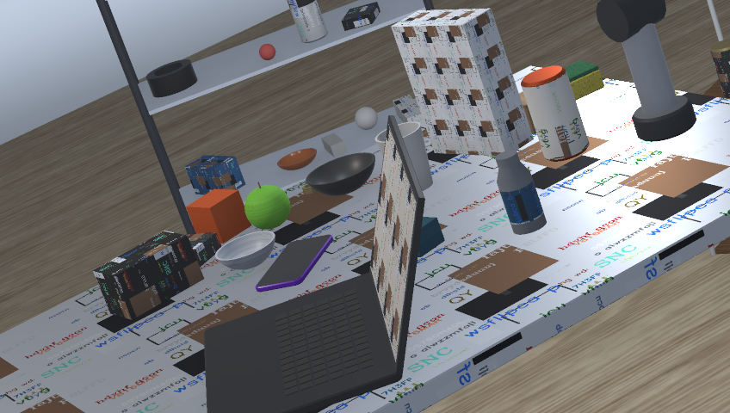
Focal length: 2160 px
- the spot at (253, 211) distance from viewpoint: 315 centimeters
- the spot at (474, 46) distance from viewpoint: 307 centimeters
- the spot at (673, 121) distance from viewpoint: 296 centimeters
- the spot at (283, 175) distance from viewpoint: 521 centimeters
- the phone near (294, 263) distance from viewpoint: 298 centimeters
